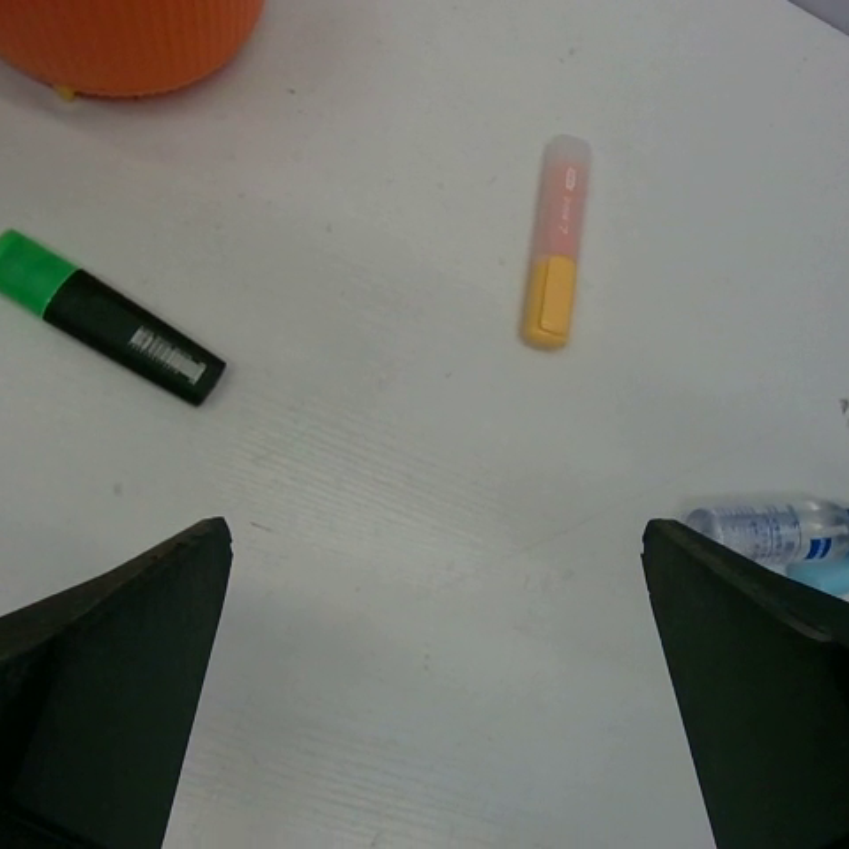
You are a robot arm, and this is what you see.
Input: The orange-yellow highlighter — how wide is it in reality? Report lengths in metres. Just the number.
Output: 0.023
